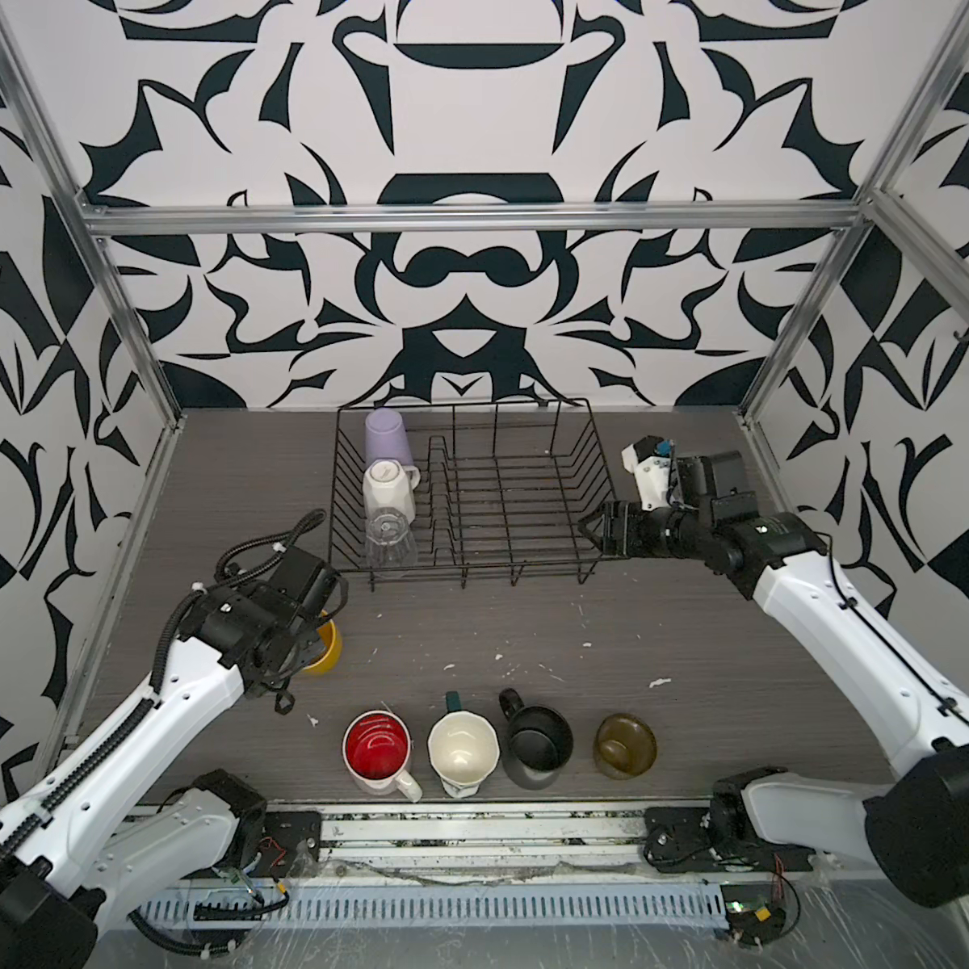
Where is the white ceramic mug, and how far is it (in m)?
(385, 482), 0.951 m
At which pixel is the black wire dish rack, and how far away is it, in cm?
(505, 490), 108.0 cm
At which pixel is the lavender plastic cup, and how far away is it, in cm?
(386, 429), 99.6 cm
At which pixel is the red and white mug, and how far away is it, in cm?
(375, 743), 81.4 cm
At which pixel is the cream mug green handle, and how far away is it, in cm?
(464, 748), 81.0 cm
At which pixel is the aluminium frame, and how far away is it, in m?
(851, 217), 0.946 m
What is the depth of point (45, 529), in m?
0.897
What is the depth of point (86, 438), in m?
0.999
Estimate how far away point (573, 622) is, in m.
0.950
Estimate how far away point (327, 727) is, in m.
0.848
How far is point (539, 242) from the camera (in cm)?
101.4
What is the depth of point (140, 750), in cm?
45.3
